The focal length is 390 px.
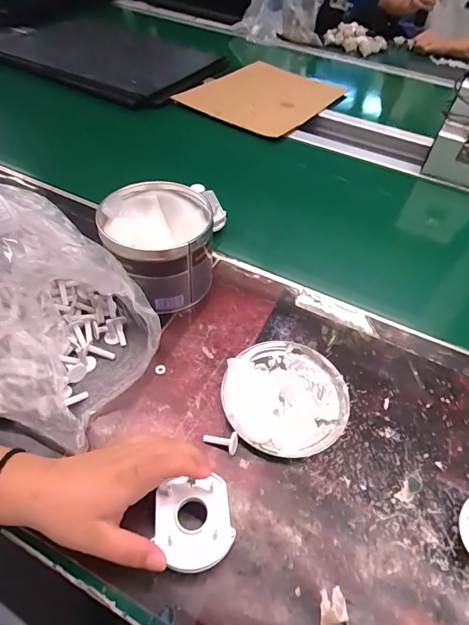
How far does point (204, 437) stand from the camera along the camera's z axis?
374mm

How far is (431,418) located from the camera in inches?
15.92

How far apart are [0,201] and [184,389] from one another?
0.867 ft

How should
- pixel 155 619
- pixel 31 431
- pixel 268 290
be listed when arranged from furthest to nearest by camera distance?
pixel 268 290, pixel 31 431, pixel 155 619

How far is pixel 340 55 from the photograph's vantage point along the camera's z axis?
1.237 metres

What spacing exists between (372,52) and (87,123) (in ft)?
3.008

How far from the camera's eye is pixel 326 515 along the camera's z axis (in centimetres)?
34.0

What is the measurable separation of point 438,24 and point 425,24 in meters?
0.072

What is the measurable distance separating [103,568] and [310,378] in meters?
0.259

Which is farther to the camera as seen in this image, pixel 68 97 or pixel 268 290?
pixel 68 97

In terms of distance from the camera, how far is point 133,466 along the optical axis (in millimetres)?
302

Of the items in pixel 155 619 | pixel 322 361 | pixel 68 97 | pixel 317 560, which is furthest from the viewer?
pixel 68 97

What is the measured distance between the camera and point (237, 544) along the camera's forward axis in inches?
12.63

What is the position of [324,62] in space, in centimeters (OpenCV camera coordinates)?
(30.8, -85.3, 132.6)

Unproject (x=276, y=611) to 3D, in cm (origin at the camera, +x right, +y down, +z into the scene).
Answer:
(3.1, 22.6, 29.4)

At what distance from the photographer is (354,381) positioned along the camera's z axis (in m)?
0.429

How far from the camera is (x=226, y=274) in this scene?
0.534 metres

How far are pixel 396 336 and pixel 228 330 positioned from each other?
0.205 m

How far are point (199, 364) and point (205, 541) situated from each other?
176mm

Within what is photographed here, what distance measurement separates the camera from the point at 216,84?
0.988 metres

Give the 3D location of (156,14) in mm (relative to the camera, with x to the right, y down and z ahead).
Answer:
(-305, -1168, 1527)

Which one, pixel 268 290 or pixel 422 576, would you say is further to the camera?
pixel 268 290

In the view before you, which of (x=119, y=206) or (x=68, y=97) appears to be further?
(x=68, y=97)
